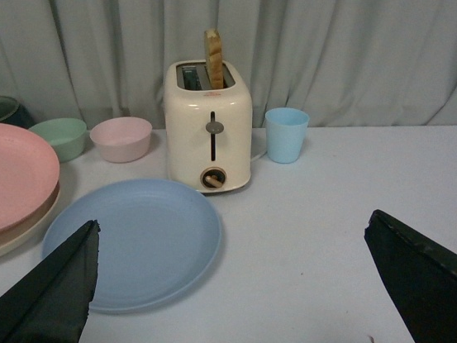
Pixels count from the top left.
breadth of the pink bowl: 4 inches
d(the blue plate located at (160,235), the pink bowl located at (129,144)): 8 inches
sensor-to-blue plate distance: 18 inches
the pink bowl depth (from camera): 23 inches
